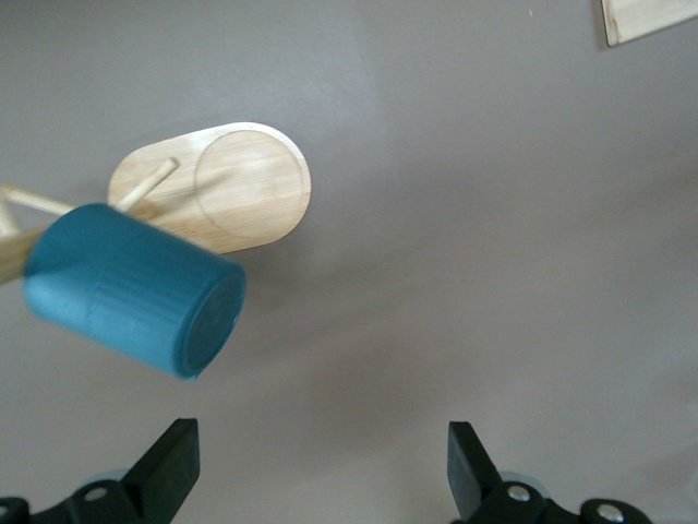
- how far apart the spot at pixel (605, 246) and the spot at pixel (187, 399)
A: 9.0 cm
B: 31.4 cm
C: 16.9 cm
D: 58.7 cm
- D
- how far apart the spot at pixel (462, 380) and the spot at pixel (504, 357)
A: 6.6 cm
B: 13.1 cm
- A
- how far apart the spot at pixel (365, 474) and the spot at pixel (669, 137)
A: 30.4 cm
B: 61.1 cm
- B
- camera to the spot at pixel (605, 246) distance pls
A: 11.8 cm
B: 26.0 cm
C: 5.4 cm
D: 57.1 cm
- D
